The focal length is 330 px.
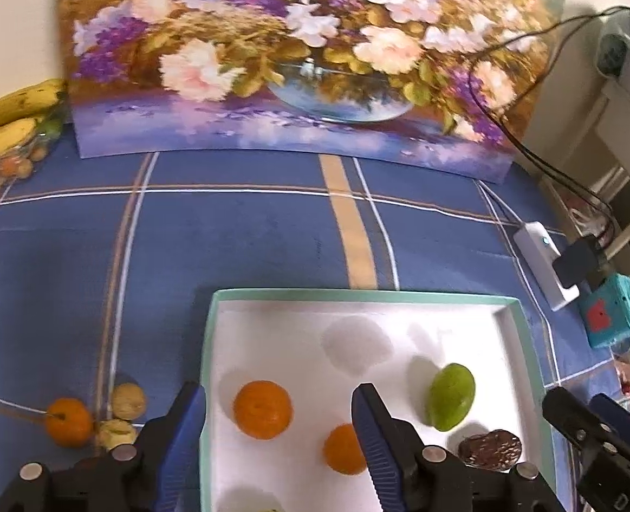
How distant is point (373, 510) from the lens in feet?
0.596

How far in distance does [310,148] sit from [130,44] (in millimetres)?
237

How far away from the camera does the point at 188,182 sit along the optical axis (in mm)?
318

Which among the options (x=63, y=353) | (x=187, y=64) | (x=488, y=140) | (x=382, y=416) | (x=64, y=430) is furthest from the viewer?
(x=488, y=140)

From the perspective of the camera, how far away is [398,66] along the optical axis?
324 mm

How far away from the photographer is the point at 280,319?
253mm

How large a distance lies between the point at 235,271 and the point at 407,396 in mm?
173

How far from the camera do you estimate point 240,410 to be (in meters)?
0.184

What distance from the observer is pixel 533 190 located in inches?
19.75

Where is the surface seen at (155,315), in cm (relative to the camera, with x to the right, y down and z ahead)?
(-12.2, 4.4, 23.2)

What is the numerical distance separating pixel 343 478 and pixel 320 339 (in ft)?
0.352

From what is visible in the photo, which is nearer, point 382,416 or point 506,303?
point 382,416

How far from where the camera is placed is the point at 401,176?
39.8cm

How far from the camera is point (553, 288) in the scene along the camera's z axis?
13.33 inches

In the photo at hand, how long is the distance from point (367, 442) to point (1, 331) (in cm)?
29.9

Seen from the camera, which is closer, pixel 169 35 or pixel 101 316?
pixel 101 316

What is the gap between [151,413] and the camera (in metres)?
0.190

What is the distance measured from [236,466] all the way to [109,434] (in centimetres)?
8.8

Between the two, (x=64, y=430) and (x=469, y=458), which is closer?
(x=64, y=430)

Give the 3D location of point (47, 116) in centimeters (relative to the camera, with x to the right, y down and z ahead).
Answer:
(-31.4, -18.8, 28.2)

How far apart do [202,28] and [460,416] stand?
410 mm

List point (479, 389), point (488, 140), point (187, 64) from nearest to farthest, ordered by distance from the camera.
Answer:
point (479, 389), point (187, 64), point (488, 140)

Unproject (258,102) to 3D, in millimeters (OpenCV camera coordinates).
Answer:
(-57, -169, 330)
